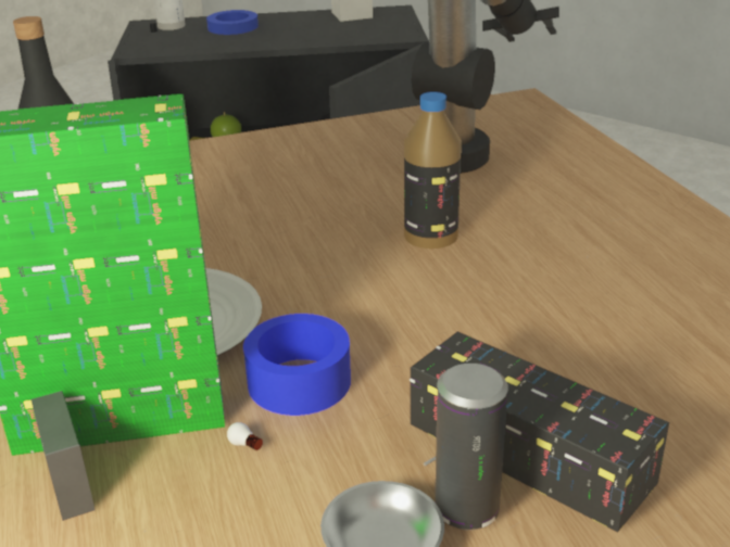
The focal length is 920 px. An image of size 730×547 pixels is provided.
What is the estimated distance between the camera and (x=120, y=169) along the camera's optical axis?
716 millimetres

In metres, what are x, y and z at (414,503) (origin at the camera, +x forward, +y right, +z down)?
(0.756, 0.040, 0.188)

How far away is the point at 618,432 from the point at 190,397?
1.227 feet

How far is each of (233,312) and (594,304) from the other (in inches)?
15.77

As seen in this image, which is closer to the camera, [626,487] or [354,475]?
[626,487]

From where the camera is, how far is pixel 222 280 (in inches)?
41.96

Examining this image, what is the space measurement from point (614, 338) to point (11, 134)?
2.048 ft

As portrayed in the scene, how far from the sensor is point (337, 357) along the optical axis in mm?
875

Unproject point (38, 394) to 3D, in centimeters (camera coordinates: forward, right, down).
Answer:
(80.7, -28.8, 10.7)

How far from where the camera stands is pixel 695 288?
1055 mm

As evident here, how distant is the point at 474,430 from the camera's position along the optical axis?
69.1cm

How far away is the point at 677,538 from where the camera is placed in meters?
0.739

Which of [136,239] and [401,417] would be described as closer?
[136,239]

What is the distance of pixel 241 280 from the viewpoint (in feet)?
3.475

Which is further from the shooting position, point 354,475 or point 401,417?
point 401,417

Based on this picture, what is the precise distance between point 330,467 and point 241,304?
0.892 feet

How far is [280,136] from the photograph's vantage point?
1.470m
